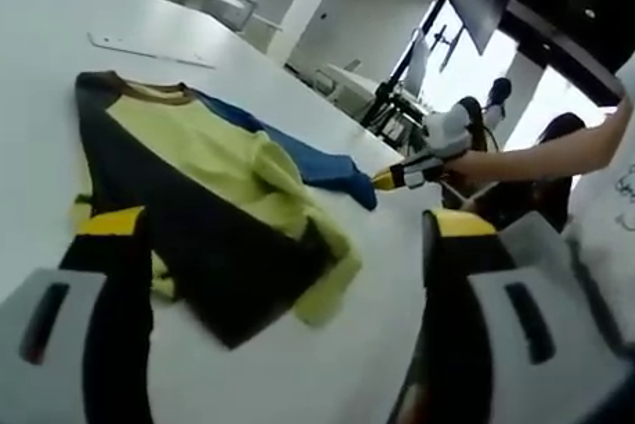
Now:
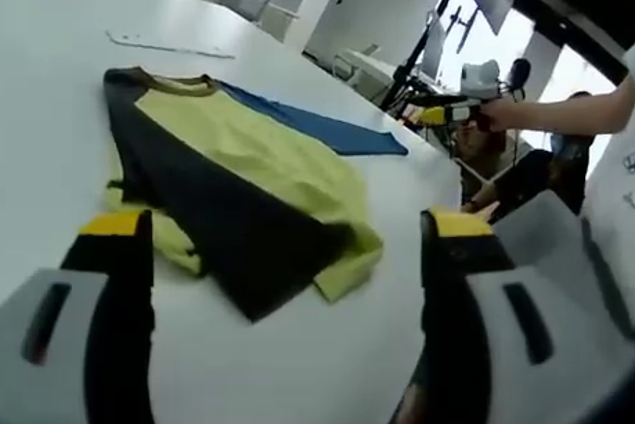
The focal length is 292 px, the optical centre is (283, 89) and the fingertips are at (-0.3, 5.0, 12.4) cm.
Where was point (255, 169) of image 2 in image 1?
[228, 185]
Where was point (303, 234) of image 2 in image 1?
[281, 255]
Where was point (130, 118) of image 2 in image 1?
[101, 126]
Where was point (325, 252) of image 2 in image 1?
[305, 274]
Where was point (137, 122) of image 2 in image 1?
[108, 131]
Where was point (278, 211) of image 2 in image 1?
[254, 230]
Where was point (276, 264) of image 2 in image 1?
[253, 288]
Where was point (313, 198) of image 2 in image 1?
[287, 217]
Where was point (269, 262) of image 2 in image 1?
[245, 286]
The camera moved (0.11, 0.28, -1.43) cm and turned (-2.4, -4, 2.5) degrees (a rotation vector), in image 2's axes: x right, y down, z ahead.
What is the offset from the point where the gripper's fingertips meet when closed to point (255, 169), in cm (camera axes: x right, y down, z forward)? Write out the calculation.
Same point in image 1: (228, 185)
Lens distortion: small
With the camera's turn undone = (228, 185) rotated by (2.4, 4, -2.5) degrees = (253, 173)
Disparity in y = 173 - 169 = 4 px, too small to triangulate
Depth ~ 30.6 cm
Right of the camera ~ -3.1 cm
Down from the camera ~ 8.6 cm
Offset = (right, down, depth) - fingertips = (-3.1, 8.6, 30.6) - (-0.3, 5.0, 12.4) = (-2.8, 3.6, 18.2) cm
Would closing now pinch that exact spot? no
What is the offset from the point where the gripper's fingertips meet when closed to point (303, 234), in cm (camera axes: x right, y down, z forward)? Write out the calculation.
Same point in image 1: (281, 255)
Lens distortion: too large to triangulate
Depth ~ 22.8 cm
Right of the camera ~ 1.7 cm
Down from the camera ~ 12.4 cm
Offset = (right, down, depth) - fingertips = (1.7, 12.4, 22.8) - (-0.3, 5.0, 12.4) = (2.0, 7.4, 10.4) cm
Would closing now pinch that exact spot? no
